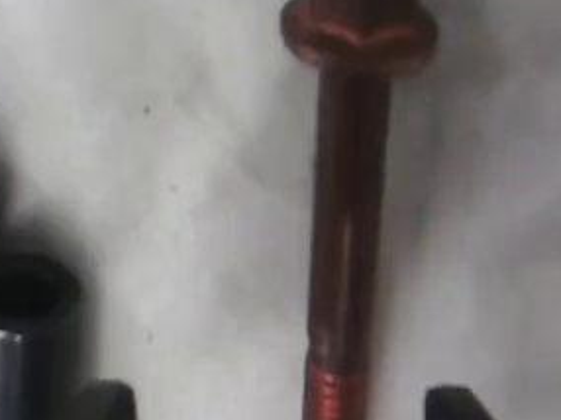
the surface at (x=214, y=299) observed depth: 0.13 meters
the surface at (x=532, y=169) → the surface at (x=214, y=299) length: 0.05 meters
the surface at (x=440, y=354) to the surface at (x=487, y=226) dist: 0.02 meters
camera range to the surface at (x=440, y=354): 0.13 meters
